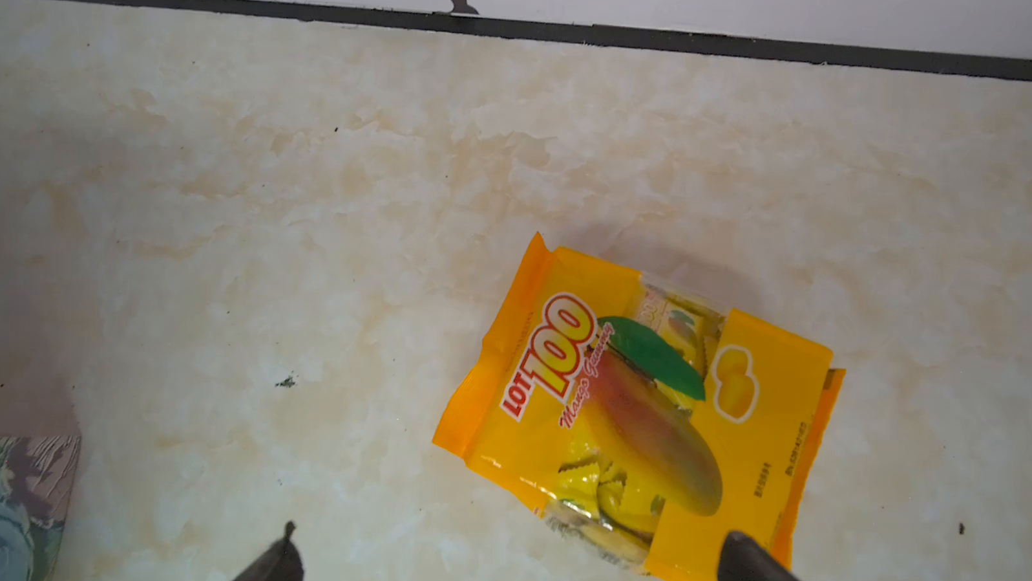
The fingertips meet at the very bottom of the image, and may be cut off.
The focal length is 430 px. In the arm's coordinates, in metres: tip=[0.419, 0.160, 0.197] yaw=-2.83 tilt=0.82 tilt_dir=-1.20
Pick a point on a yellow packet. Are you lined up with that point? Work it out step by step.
Yellow packet: at (644, 410)
Where the gripper would land if it went straight down: (521, 508)
Error right in the picture ≈ 0.064 m
Error up in the picture ≈ 0.047 m
Picture right, in the arm's axes = (cos(yaw), sin(yaw)) = (cos(-2.83), sin(-2.83)) = (-0.952, -0.307)
Picture up, in the arm's axes = (-sin(yaw), cos(yaw)) = (0.307, -0.952)
Move = error right × picture right + error up × picture up = 0.064 × (-0.952, -0.307) + 0.047 × (0.307, -0.952) = (-0.046, -0.064) m
New position = tip + move = (0.419, 0.160) + (-0.046, -0.064) = (0.373, 0.096) m
Distance to move = √((-0.046)² + (-0.064)²) = 0.079 m
Lined up (within 0.02 m)? 0.079 ≥ 0.02, so no
